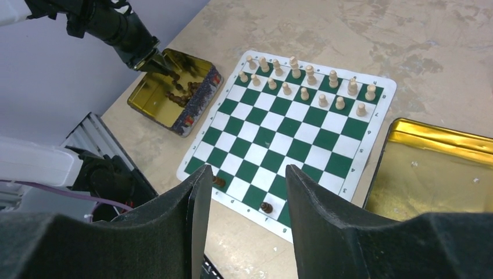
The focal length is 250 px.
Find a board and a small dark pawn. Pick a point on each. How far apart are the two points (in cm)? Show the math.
Board: at (267, 130), depth ≈ 49.8 cm
Small dark pawn: at (265, 206), depth ≈ 41.3 cm
Difference across the image ≈ 12.9 cm
Depth difference = 49.8 - 41.3 = 8.5 cm
Straight-line distance = √(difference across the image² + depth difference²) = √(12.9² + 8.5²) = 15.4 cm
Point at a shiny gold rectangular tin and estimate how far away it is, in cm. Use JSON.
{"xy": [433, 175], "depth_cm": 37.6}
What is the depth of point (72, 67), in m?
0.608
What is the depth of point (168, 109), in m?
0.605
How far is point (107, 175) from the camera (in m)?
0.465
